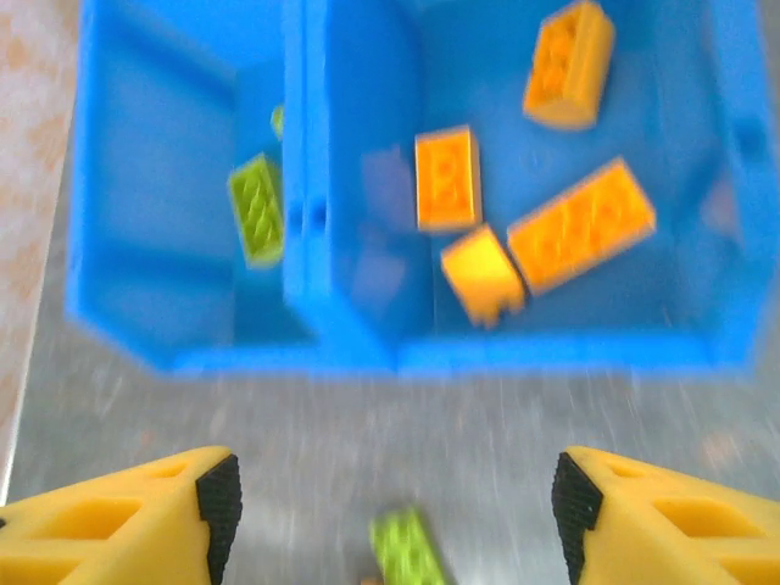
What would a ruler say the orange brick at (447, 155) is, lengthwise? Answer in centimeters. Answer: approx. 5.4 cm
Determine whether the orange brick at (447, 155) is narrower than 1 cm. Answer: no
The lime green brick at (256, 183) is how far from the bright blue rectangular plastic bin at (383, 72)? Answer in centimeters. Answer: approx. 11.9 cm
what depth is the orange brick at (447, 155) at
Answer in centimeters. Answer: approx. 26.0 cm
